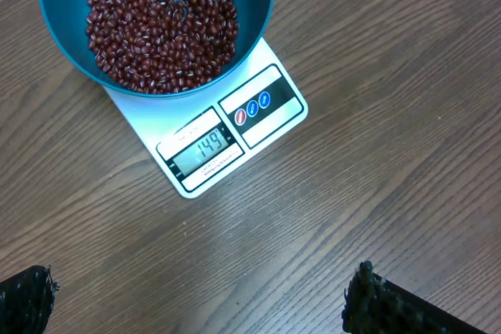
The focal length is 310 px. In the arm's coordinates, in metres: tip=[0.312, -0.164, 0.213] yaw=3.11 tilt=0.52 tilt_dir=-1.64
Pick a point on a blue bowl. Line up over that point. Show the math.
Blue bowl: at (67, 17)
Spot straight below the gripper: (199, 221)
Offset right in the image ≈ -0.107 m
Offset up in the image ≈ 0.165 m
Image right, in the arm's axes = (cos(yaw), sin(yaw)) = (cos(3.11), sin(3.11)) = (-1.000, 0.032)
Image up, in the arm's axes = (-sin(yaw), cos(yaw)) = (-0.032, -1.000)
Move = offset right · image right + offset up · image up = -0.107 · (-1.000, 0.032) + 0.165 · (-0.032, -1.000) = (0.102, -0.168) m
New position = tip + move = (0.312, -0.164) + (0.102, -0.168) = (0.414, -0.332) m
Distance to move = √(0.102² + (-0.168)²) = 0.197 m
Lined up before the move (within 0.02 m)? 0.197 ≥ 0.02, so no
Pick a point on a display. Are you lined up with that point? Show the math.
Display: at (200, 152)
Spot straight below the gripper: (199, 221)
Offset right in the image ≈ 0.000 m
Offset up in the image ≈ 0.067 m
Image right, in the arm's axes = (cos(yaw), sin(yaw)) = (cos(3.11), sin(3.11)) = (-1.000, 0.032)
Image up, in the arm's axes = (-sin(yaw), cos(yaw)) = (-0.032, -1.000)
Move = offset right · image right + offset up · image up = 0.000 · (-1.000, 0.032) + 0.067 · (-0.032, -1.000) = (-0.002, -0.067) m
New position = tip + move = (0.312, -0.164) + (-0.002, -0.067) = (0.310, -0.231) m
Distance to move = √((-0.002)² + (-0.067)²) = 0.067 m
Lined up (within 0.02 m)? 0.067 ≥ 0.02, so no
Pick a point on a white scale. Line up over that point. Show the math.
White scale: at (205, 130)
Spot straight below the gripper: (199, 221)
Offset right in the image ≈ 0.004 m
Offset up in the image ≈ 0.088 m
Image right, in the arm's axes = (cos(yaw), sin(yaw)) = (cos(3.11), sin(3.11)) = (-1.000, 0.032)
Image up, in the arm's axes = (-sin(yaw), cos(yaw)) = (-0.032, -1.000)
Move = offset right · image right + offset up · image up = 0.004 · (-1.000, 0.032) + 0.088 · (-0.032, -1.000) = (-0.007, -0.088) m
New position = tip + move = (0.312, -0.164) + (-0.007, -0.088) = (0.305, -0.252) m
Distance to move = √((-0.007)² + (-0.088)²) = 0.088 m
Lined up before the move (within 0.02 m)? 0.088 ≥ 0.02, so no
